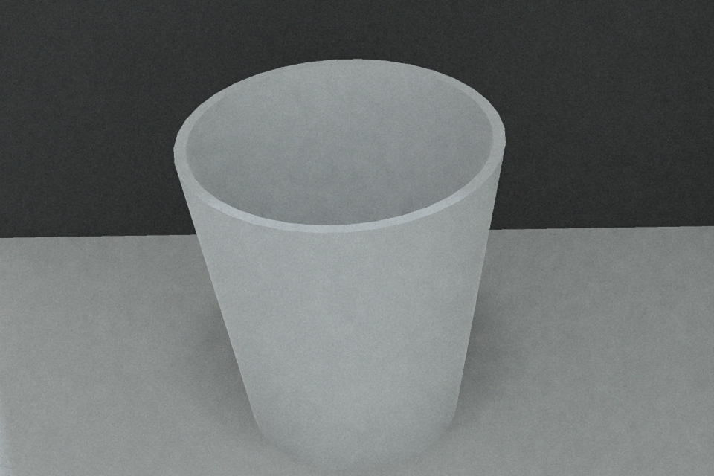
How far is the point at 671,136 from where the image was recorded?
0.46m

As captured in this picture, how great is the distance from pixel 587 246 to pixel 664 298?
35 mm

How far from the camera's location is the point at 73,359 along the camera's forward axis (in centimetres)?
43.7

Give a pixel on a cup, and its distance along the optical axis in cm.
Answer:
[353,294], 34.7 cm

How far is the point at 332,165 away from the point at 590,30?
0.09 metres

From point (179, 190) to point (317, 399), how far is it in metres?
0.13

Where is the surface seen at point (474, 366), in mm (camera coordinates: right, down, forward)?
(34, 38, 426)

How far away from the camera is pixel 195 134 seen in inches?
14.81

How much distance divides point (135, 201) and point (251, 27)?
3.01 inches

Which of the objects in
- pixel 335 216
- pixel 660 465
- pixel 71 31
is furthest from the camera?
pixel 71 31

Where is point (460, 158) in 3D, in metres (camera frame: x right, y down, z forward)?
(0.028, -0.021, 0.391)

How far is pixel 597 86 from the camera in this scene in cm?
45.0

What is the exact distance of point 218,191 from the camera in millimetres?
389

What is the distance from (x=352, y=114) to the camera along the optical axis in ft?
1.33

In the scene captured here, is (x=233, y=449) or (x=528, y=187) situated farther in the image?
(x=528, y=187)

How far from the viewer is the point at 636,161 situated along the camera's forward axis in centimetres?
46.6

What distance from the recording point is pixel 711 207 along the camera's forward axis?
475 millimetres

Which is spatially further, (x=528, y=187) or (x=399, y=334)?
(x=528, y=187)
